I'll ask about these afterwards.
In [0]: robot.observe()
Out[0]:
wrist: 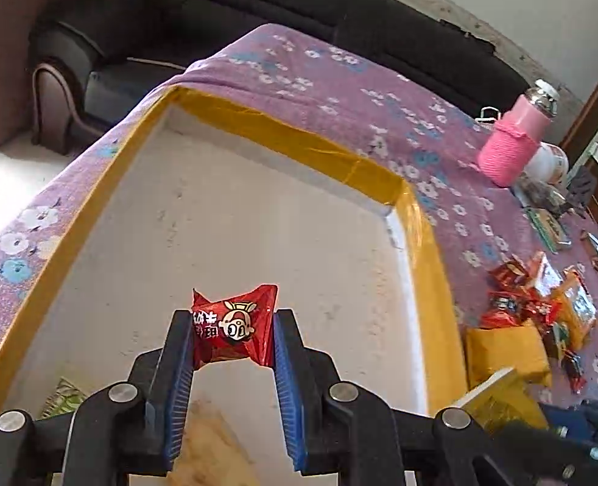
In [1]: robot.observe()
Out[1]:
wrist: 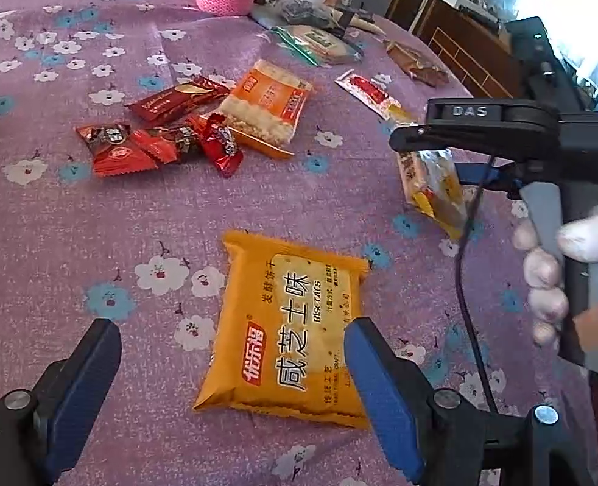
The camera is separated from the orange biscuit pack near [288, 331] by 166 mm.
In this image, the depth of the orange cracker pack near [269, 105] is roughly 274 mm.
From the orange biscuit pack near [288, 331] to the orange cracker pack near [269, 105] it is 181 mm.
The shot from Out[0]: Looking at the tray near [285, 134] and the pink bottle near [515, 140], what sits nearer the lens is the tray.
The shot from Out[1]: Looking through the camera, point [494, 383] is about 215 mm away.
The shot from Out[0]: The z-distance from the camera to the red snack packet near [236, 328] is 115 mm.
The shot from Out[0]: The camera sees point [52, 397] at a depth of 124 mm.
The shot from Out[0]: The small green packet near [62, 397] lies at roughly 126 mm from the camera.
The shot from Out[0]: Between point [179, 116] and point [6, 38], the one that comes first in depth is point [179, 116].
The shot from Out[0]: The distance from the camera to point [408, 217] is 317 mm.
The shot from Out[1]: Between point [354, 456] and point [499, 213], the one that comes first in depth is point [354, 456].
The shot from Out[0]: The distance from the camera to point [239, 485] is 139 mm.
